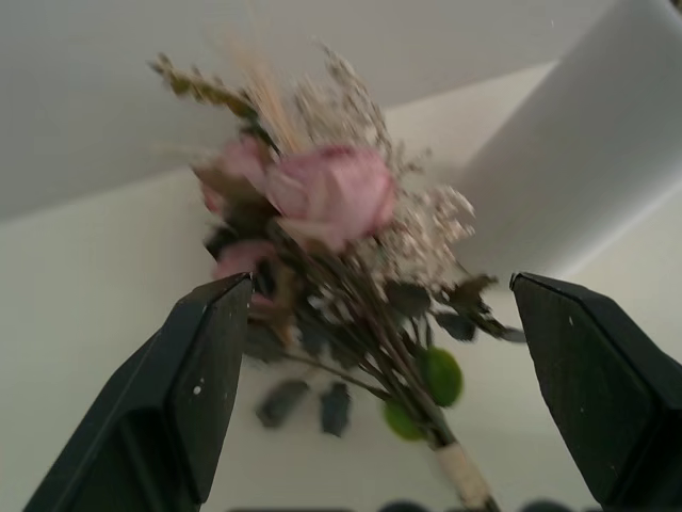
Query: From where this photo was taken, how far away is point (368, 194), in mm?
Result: About 156 millimeters
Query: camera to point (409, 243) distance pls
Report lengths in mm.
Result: About 180 millimeters
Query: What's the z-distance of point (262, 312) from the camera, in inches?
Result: About 7.4 inches
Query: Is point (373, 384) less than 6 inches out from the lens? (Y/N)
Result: N
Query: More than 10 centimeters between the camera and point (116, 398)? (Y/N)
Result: N
